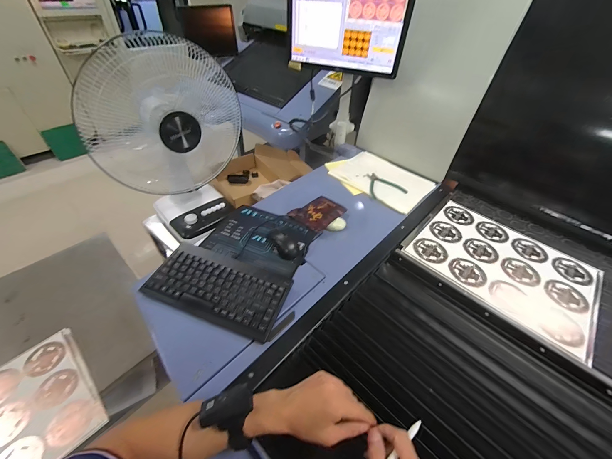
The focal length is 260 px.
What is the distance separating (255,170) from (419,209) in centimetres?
89.9

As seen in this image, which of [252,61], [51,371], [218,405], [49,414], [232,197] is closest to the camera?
[218,405]

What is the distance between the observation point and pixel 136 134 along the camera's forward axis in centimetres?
81.1

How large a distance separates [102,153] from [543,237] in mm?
1316

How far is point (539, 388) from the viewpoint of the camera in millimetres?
497

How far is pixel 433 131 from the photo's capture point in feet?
3.048

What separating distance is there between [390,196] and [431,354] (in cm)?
48.7

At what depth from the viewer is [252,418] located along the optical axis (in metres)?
0.360

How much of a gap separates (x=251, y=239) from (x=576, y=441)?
73.8cm

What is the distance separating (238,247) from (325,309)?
0.883 feet

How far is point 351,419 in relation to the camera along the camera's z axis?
0.355m

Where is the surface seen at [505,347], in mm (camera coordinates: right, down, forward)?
(418, 247, 543)

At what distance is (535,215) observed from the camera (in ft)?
2.683

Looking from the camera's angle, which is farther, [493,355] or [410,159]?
[410,159]

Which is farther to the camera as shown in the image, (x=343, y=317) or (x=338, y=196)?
(x=338, y=196)

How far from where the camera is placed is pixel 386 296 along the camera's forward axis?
23.87 inches

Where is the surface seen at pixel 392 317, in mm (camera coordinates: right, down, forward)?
(193, 196, 577)

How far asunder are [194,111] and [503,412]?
1134 mm

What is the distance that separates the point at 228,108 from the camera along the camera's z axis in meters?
0.954

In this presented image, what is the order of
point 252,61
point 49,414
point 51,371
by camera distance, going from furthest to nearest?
point 252,61
point 51,371
point 49,414

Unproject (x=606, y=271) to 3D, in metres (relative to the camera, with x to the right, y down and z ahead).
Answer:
(0.794, 0.110, 0.685)

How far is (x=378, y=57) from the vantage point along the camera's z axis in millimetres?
806

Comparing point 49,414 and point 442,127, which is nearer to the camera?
point 49,414
